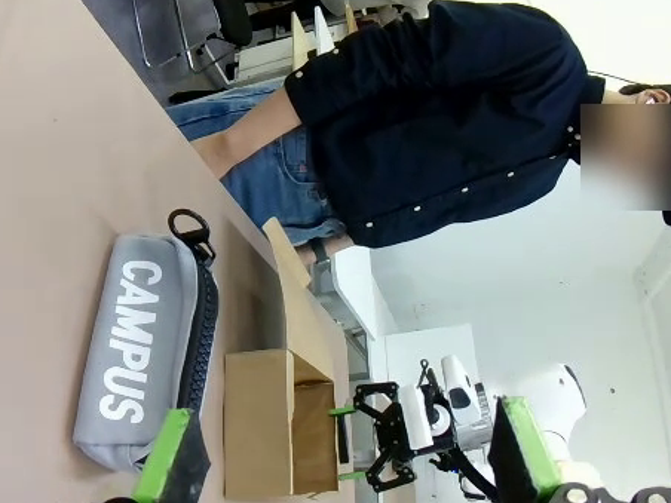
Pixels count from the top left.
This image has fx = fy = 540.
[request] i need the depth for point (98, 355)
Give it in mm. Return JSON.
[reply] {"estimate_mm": 401}
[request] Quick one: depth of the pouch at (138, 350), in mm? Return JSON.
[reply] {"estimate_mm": 424}
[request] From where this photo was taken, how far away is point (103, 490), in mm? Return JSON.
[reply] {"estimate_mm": 389}
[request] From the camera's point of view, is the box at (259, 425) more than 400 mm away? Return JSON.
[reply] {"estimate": true}
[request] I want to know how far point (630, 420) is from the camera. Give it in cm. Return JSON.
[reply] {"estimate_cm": 310.7}
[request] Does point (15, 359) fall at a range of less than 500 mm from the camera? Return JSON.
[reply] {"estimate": true}
